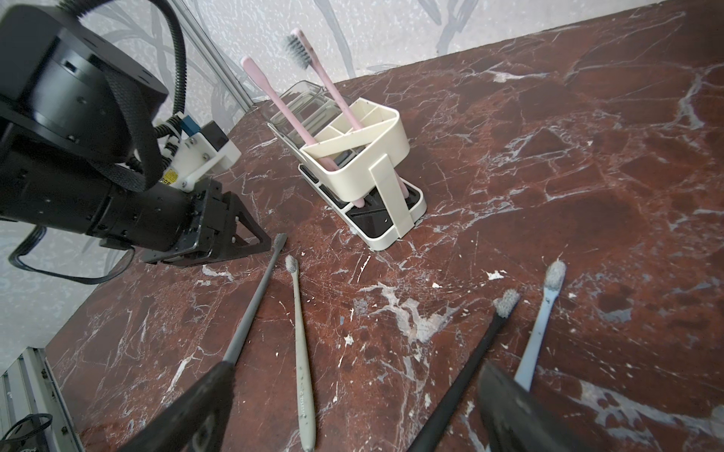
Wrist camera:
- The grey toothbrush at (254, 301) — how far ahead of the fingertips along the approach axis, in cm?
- around 17.8 centimeters
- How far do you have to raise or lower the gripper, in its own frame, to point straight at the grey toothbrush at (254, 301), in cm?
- down by 12.7 centimeters
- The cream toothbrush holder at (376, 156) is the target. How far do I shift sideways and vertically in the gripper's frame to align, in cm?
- right by 1.7 centimeters; up by 4.3 centimeters
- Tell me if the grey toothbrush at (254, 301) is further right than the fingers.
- no
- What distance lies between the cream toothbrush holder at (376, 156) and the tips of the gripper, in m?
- around 0.159 meters
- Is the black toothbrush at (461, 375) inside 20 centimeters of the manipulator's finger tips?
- yes
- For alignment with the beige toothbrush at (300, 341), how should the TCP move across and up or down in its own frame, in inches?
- left by 2.2 inches; down by 4.8 inches
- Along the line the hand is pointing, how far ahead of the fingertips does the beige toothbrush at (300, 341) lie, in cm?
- around 11.8 centimeters
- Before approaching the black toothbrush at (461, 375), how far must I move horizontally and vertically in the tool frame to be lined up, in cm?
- right by 7.9 centimeters; down by 8.8 centimeters
